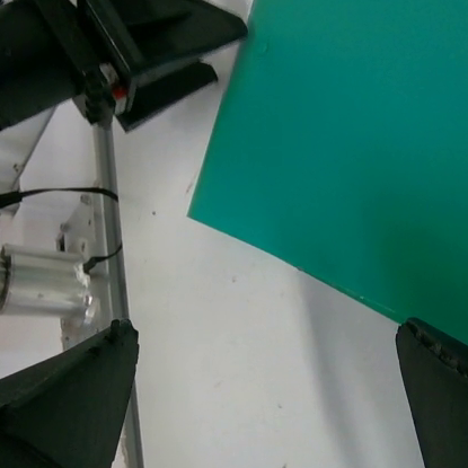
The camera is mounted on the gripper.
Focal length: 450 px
The gap between the jaw tips and the green folder is about 109 mm.
